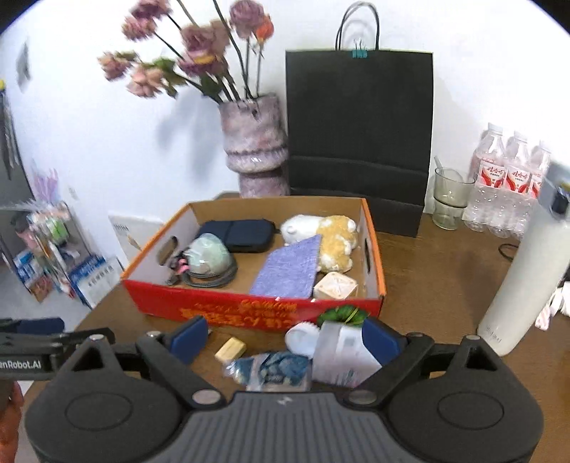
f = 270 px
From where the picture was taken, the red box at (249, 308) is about 27.8 cm away.
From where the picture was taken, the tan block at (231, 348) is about 28.4 cm away.
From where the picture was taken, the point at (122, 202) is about 95.3 cm away.
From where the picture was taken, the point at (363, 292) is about 34.1 cm away.
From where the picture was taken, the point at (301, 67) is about 35.9 cm away.
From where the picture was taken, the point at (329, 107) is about 38.5 cm away.
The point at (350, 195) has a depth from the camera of 45.7 cm.
